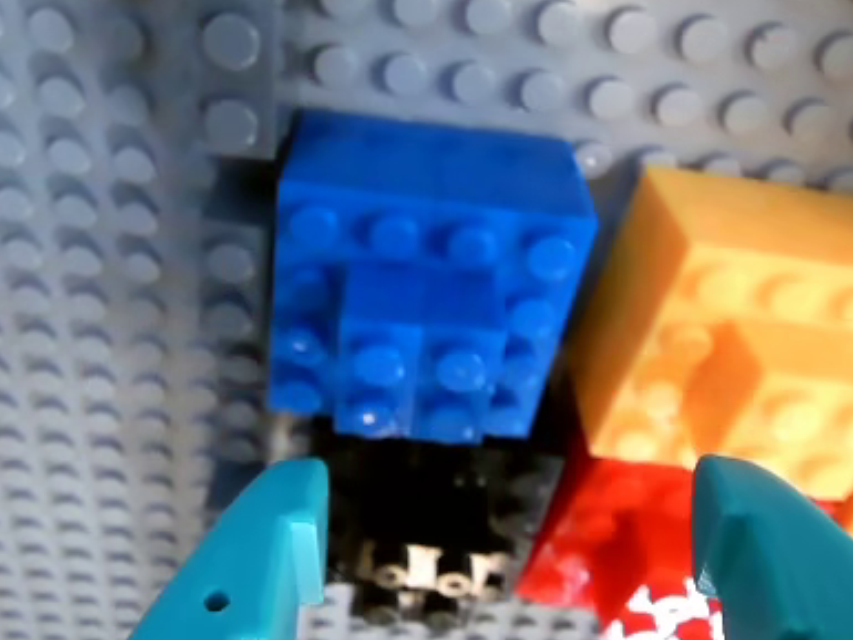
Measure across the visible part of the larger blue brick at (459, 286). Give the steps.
Physical span ≈ 3.0 cm
Endpoints: (276, 265), (571, 299)
Span in pixels = √((571 - 276)² + (299 - 265)²) = 297 px
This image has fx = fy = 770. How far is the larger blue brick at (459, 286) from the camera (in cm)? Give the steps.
Distance from the camera = focal length × physical span / span in pixels = 770 × 3.0 / 297 = 7.8 cm
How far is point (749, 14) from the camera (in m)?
0.08
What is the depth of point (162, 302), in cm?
10.6
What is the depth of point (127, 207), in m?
0.10
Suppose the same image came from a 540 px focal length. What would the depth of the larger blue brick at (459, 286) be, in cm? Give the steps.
Distance from the camera = focal length × physical span / span in pixels = 540 × 3.0 / 297 = 5.5 cm
